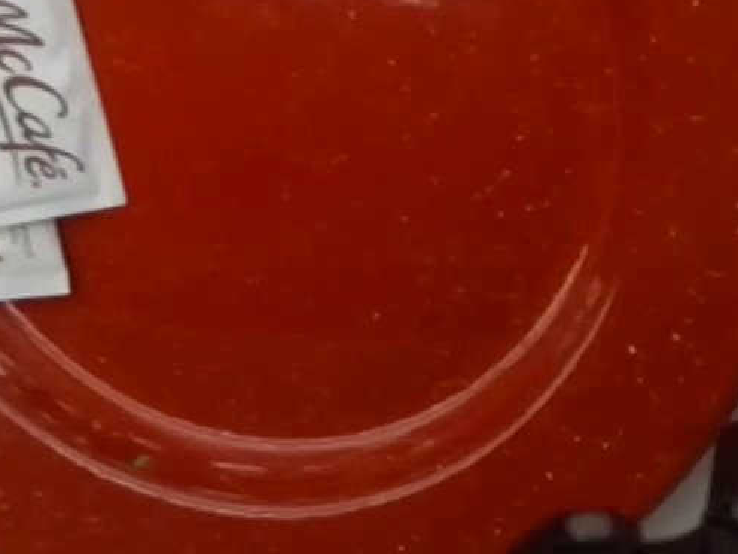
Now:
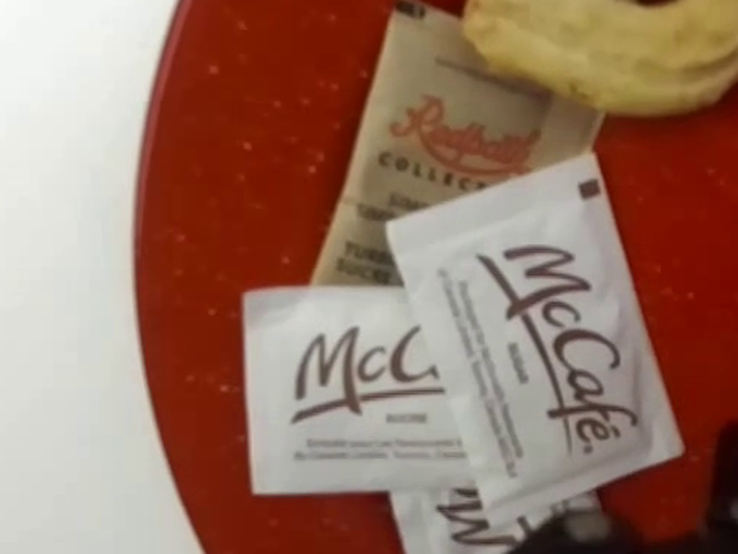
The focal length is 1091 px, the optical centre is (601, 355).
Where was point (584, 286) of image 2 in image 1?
[36, 41]
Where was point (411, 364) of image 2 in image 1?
out of view
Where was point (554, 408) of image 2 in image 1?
[3, 142]
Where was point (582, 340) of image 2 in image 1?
[31, 87]
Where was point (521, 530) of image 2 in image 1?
out of view
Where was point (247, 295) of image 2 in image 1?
out of view
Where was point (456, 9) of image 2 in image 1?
out of view
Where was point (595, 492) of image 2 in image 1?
[55, 228]
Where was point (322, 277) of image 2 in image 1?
out of view
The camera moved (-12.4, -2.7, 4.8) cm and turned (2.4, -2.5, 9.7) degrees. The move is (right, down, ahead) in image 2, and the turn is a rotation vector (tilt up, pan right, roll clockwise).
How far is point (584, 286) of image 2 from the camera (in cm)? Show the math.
Match in image 1: (36, 41)
Lens distortion: small
Corrected for the turn = (36, 41) rotated by (-2.4, 2.5, -9.7) degrees = (60, 188)
Shift in x = 60 - 584 = -524 px
Pixels from centre = 60 - 601 = -541 px
Depth = (focal length · move right - pixels from centre · move ahead) / shift = (1091 · (-12.4) - (-541) · 4.8) / (-524) = (-13528.4 - (-2596.8)) / (-524) = -10931.6 / (-524) = 20.9 cm
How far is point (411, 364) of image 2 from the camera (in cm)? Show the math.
Match in image 1: out of view, so can't triangulate
Depth ≈ 21.3 cm
